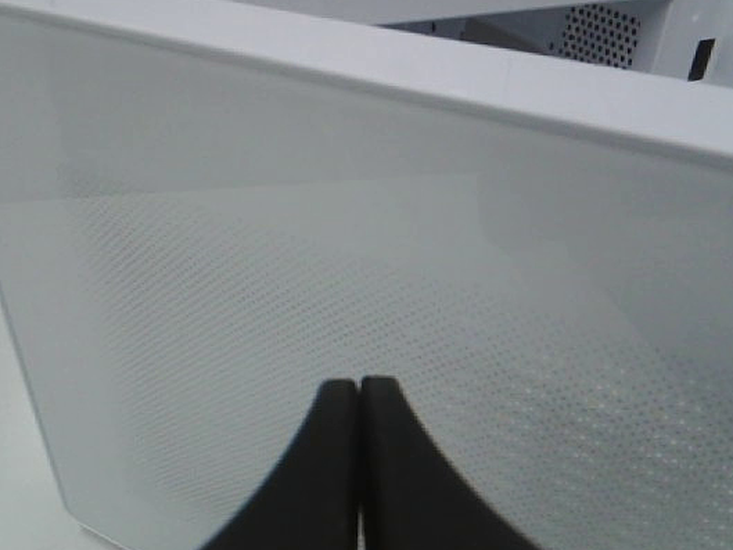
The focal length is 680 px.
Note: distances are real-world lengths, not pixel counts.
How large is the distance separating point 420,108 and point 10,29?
0.111 m

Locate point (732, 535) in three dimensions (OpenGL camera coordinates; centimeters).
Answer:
(8.2, -5.9, -15.7)

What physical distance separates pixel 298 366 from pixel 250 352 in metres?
0.016

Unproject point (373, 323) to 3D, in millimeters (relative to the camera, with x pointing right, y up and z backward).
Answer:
(2, -12, -173)

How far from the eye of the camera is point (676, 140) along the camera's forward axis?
120 millimetres

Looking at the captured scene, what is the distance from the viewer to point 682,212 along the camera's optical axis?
0.125 m

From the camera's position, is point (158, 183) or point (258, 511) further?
point (158, 183)

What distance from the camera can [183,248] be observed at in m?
0.189

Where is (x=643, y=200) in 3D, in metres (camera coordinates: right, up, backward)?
(0.051, 0.014, -0.127)

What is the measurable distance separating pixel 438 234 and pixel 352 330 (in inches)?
1.57

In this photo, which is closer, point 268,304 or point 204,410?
point 268,304

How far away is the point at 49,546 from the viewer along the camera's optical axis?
0.323 meters

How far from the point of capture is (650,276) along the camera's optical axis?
5.28 inches

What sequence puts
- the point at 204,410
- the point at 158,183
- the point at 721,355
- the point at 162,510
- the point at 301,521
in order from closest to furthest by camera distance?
1. the point at 301,521
2. the point at 721,355
3. the point at 158,183
4. the point at 204,410
5. the point at 162,510

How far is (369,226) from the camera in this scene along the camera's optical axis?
0.158m

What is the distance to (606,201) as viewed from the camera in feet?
0.428

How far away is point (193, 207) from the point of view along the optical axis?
0.179 m

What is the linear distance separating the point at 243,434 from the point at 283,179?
9.6 centimetres

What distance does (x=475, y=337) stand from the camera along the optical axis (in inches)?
6.31

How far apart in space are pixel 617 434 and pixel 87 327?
16.5 cm

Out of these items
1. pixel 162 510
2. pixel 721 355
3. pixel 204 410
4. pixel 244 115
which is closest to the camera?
pixel 721 355

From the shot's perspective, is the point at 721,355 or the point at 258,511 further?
the point at 721,355

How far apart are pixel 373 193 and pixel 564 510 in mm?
95
